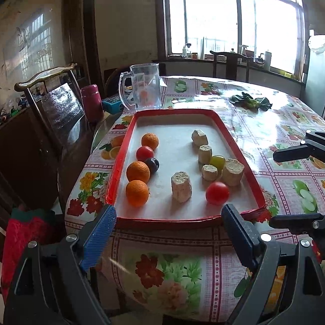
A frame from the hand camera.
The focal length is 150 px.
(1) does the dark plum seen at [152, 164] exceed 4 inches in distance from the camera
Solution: Yes
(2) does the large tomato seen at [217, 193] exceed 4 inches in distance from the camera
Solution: Yes
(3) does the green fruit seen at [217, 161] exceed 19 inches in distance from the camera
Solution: No
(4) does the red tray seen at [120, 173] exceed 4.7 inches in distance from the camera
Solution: Yes
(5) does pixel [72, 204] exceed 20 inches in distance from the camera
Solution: No
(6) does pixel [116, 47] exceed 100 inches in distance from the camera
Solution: No
